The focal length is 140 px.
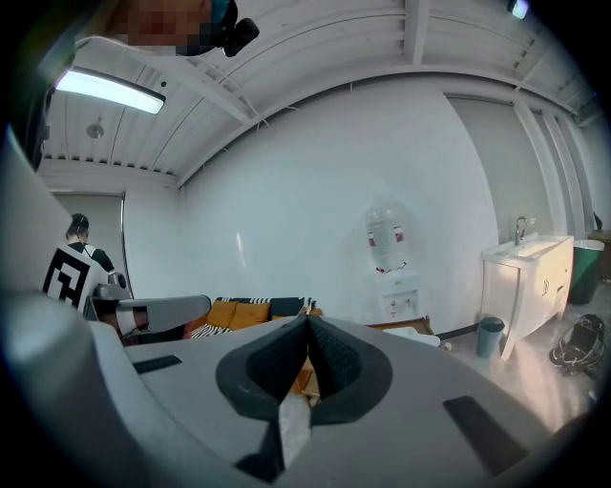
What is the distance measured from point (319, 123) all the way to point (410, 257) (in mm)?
1557

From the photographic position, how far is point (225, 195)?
1.732 meters

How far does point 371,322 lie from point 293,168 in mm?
1680

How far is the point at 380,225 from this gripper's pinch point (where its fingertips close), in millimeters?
942

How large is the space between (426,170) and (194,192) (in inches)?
124.79

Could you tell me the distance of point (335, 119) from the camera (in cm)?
117.1

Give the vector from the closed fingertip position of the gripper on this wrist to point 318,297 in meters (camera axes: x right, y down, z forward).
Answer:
(0.107, 0.454, 1.241)

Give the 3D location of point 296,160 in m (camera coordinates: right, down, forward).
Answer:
(-0.119, -0.871, 1.349)

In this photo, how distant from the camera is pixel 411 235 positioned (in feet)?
3.325

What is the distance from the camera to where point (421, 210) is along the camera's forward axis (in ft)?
3.190

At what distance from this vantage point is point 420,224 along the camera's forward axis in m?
0.983

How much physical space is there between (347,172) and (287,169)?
2.004 ft

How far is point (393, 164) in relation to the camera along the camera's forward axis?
1.024m

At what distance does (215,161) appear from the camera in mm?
1824

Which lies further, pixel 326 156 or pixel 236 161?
pixel 236 161

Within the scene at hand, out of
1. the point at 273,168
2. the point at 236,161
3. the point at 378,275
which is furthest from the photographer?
the point at 236,161

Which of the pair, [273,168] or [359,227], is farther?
[273,168]

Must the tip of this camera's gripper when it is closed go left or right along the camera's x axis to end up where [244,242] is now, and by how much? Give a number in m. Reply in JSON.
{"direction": "left", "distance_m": 0.743}

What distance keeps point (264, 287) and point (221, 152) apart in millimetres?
2072

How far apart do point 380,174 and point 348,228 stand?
0.537 meters

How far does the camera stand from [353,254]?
3.950ft

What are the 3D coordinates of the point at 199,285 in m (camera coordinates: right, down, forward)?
(-1.857, 0.681, 2.074)

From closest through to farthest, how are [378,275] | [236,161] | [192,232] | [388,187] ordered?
[378,275] < [388,187] < [236,161] < [192,232]

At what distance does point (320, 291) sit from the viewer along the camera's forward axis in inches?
52.61

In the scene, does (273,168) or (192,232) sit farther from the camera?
(192,232)

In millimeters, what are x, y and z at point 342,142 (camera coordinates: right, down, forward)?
(321, -971, 1169)

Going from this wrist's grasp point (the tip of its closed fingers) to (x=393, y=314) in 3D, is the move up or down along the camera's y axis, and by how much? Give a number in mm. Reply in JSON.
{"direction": "down", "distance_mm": 422}
